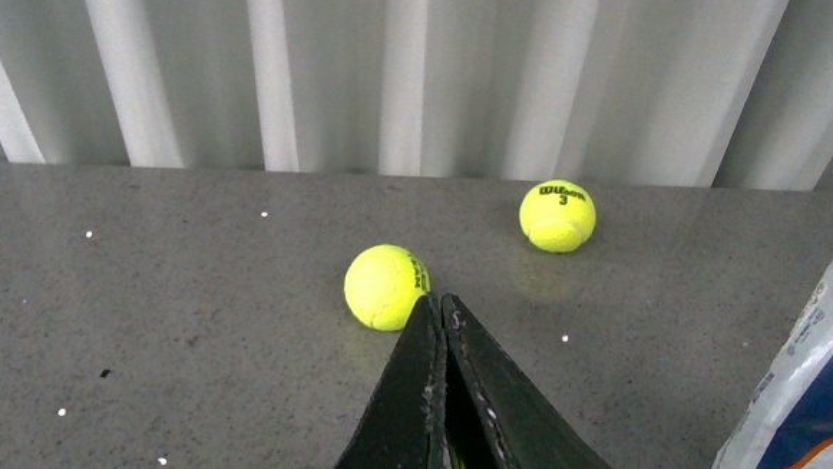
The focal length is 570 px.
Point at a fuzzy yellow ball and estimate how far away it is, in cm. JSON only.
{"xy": [558, 210], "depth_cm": 52.1}
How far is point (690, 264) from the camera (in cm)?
55.2
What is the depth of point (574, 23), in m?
0.55
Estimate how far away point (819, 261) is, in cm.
56.6
